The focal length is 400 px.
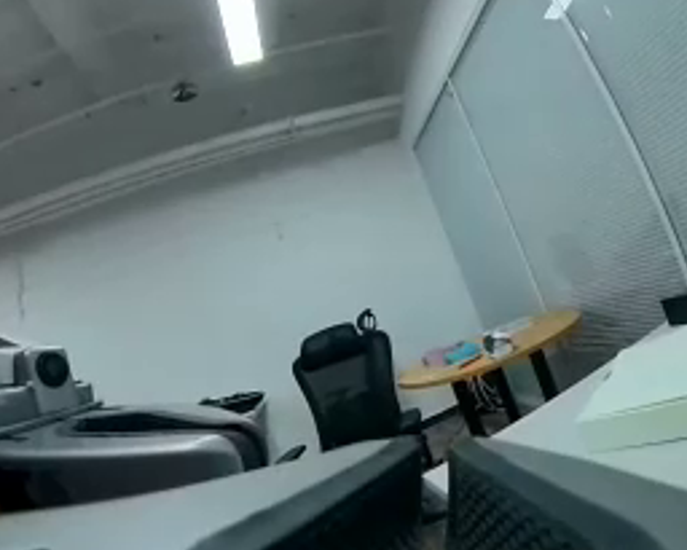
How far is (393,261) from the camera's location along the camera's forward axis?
320.6 cm

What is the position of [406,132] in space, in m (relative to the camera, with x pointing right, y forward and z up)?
(0.495, 3.193, 1.179)

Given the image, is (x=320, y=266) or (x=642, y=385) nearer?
(x=642, y=385)

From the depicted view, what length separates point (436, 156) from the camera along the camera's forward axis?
2877 millimetres

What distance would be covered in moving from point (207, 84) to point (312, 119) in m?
0.958

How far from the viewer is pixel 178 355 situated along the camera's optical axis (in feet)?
10.324

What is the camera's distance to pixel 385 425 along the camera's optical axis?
1.806 meters

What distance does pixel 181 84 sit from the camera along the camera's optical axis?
2.391 m

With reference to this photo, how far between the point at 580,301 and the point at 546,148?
77.3cm

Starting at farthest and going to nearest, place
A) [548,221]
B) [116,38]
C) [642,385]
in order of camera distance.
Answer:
[116,38]
[548,221]
[642,385]

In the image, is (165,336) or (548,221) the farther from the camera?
(165,336)

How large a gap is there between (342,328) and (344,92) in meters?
2.542

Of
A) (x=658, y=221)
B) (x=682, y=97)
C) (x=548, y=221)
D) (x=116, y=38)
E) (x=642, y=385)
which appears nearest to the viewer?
(x=642, y=385)

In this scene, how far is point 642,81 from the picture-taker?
0.990 meters

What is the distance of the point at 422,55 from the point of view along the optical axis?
8.026 feet

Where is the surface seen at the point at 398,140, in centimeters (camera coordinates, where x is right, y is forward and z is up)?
(45.0, 335.6, 116.0)

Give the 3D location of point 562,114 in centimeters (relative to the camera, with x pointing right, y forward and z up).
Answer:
(89.4, 142.9, 67.3)

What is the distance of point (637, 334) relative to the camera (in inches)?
55.93

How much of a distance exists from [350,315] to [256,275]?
79.2cm

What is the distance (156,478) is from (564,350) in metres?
2.306

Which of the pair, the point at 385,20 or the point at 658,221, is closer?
the point at 658,221

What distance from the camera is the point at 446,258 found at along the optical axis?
319.1 cm

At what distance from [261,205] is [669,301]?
2.962 m
